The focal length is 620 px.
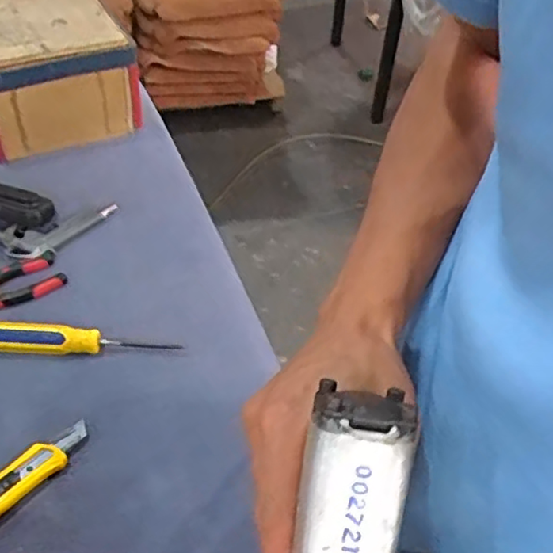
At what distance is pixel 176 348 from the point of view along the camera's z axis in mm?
634

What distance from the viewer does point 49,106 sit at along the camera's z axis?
804mm

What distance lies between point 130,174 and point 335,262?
1.039 metres

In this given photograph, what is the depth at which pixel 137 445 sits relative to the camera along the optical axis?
55.1cm

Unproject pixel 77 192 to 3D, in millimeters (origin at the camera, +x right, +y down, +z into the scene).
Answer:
(-248, -104, 774)

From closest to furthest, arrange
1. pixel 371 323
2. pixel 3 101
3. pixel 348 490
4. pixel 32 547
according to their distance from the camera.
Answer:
1. pixel 348 490
2. pixel 371 323
3. pixel 32 547
4. pixel 3 101

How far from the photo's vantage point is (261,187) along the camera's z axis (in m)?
2.016

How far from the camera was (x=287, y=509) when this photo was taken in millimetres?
272

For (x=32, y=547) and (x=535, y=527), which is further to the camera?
(x=32, y=547)

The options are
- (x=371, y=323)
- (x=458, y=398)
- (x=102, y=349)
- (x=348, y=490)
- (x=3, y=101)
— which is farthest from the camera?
(x=3, y=101)

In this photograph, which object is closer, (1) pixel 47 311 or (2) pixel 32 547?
(2) pixel 32 547

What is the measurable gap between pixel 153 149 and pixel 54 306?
0.307 meters

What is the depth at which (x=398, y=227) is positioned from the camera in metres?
0.351

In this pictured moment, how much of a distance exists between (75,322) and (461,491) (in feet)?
1.497

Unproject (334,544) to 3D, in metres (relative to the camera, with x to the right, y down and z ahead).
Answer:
(0.024, 0.110, 0.245)

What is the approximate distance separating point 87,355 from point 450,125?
1.369 ft

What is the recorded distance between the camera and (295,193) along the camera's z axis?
199.3 centimetres

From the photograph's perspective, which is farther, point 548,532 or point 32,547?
point 32,547

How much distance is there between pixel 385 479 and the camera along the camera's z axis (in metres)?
0.243

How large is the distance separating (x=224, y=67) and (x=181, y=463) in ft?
5.507

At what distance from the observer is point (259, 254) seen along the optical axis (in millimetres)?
1848

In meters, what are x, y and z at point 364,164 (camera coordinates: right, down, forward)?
(0.269, -0.342, 1.949)

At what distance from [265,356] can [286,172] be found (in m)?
1.478
